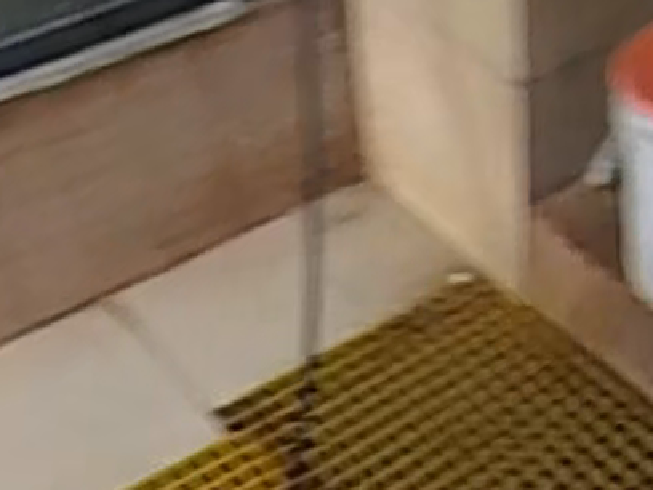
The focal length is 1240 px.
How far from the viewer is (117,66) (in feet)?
7.350

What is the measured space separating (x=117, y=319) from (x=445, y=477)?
2.639 feet

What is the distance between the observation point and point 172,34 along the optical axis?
2.235 m

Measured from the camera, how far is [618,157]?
6.791 feet

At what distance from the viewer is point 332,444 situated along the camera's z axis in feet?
6.878

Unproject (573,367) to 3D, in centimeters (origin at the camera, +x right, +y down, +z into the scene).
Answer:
(42.7, 21.1, 210.4)

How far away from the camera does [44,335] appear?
240.6 centimetres

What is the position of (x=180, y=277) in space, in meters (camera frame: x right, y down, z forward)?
(-0.294, 0.068, 2.521)

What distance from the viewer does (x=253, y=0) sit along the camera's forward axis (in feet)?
7.303

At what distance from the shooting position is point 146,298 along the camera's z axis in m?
2.492

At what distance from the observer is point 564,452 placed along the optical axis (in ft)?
6.497

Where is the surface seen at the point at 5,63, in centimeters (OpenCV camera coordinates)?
(-53.3, -30.0, 213.5)

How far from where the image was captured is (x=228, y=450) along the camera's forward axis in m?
2.129
